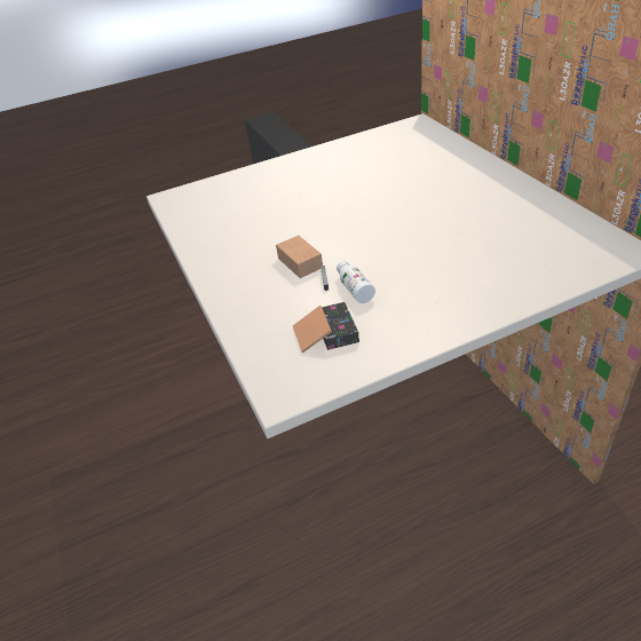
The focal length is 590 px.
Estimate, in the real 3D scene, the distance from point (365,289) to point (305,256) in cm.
18.0

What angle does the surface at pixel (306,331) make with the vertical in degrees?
59

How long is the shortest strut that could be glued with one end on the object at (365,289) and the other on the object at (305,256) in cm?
5.0

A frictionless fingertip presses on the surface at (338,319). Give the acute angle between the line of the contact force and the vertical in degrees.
0

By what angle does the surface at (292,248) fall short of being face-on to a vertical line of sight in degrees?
1

